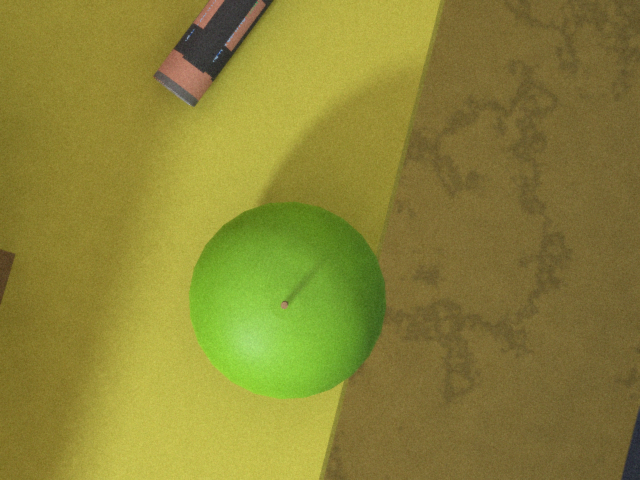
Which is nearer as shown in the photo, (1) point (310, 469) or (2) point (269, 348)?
(2) point (269, 348)

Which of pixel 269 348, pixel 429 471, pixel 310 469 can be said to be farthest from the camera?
pixel 429 471

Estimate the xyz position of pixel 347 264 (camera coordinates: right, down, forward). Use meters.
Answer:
(0.010, 0.009, 0.422)

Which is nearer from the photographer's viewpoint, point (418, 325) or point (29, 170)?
point (29, 170)

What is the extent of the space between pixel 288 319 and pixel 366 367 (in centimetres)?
81.8

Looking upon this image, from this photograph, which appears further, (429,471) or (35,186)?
(429,471)

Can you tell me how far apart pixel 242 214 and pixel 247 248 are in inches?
0.97

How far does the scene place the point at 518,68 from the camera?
1.22 meters

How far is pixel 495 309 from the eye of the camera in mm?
1222

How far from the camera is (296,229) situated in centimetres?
42.3

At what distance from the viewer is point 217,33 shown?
464 millimetres

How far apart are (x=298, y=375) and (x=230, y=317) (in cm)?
3.3

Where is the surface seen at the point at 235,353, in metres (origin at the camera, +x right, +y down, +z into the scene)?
(-0.031, 0.042, 0.421)

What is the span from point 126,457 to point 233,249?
11.8cm

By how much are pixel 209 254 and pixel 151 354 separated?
7.3 cm

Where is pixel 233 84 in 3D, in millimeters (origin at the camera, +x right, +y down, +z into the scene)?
(-36, -66, 484)

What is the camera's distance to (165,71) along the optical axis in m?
0.47

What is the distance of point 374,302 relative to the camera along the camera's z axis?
16.92 inches

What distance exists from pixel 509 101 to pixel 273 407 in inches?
31.63

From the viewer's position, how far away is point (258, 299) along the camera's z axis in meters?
0.41

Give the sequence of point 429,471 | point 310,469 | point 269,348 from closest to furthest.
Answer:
point 269,348, point 310,469, point 429,471

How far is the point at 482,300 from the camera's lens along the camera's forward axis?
122.3 cm

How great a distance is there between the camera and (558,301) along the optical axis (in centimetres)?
122.3
